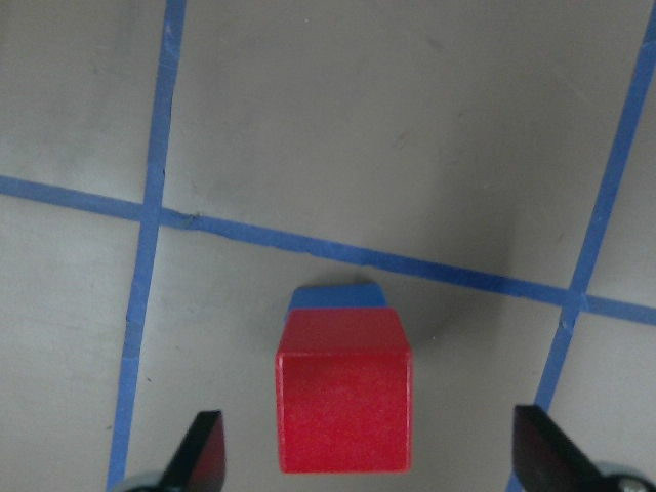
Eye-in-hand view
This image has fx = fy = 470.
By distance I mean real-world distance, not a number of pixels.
### Give me the direct distance from pixel [466, 33] to pixel [369, 295].
141 mm

### What is the distance between the camera and pixel [466, 33]?
238 mm

### What's the depth to pixel [369, 295]?
241 mm

### Camera-wise, pixel [261, 416] or pixel [606, 49], which is closer?
Pixel [606, 49]

### Determine whether pixel [92, 433] is positioned at a distance of less than 110 mm from the camera. Reply YES or NO.
NO

